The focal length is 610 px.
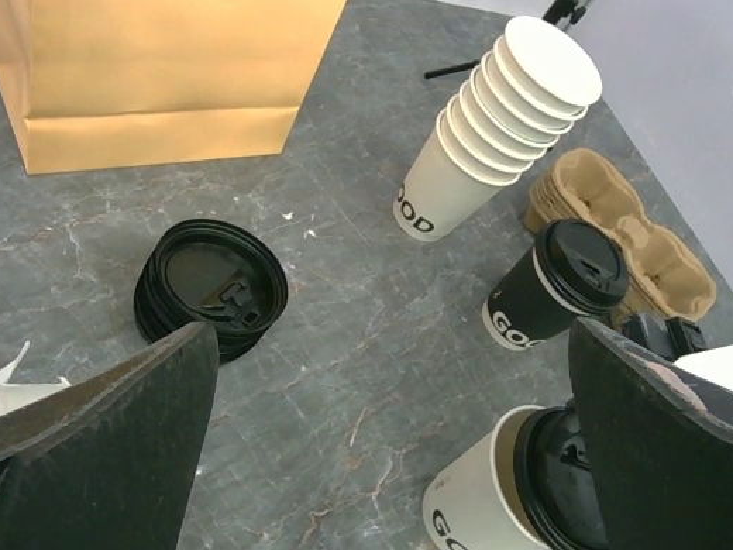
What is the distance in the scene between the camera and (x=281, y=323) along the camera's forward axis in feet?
1.562

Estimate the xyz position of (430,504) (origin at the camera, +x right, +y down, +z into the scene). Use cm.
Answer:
(4.6, 16.2, 43.3)

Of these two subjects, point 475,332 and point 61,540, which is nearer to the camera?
point 61,540

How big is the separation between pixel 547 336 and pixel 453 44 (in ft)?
1.516

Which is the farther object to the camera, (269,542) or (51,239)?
(51,239)

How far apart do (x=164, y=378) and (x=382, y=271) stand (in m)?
0.433

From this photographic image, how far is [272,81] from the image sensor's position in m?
0.483

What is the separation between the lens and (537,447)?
1.130ft

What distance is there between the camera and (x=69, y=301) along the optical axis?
1.370 ft

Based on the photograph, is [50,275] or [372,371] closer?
[50,275]

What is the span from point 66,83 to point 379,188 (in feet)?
0.961

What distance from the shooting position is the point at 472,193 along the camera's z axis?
515mm

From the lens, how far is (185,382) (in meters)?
0.129

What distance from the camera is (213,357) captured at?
150mm

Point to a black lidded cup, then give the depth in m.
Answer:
(544, 289), 0.487 m

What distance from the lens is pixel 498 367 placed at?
0.546 meters

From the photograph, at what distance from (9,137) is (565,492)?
1.491 feet

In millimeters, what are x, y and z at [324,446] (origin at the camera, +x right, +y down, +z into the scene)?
(-29, 122, 440)
